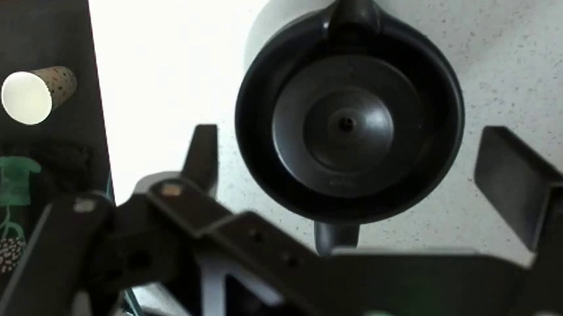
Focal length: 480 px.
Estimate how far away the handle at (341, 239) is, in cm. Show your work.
True size ≈ 2.8 cm
Opposite edges: (314, 237), (357, 241)
Apparent size = √((357 − 314)² + (241 − 237)²) = 43 px
Depth = focal length × true size ÷ apparent size = 480 × 2.8 ÷ 43 = 31.3 cm
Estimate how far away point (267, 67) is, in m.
0.279
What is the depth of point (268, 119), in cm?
28.7
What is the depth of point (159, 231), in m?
0.112
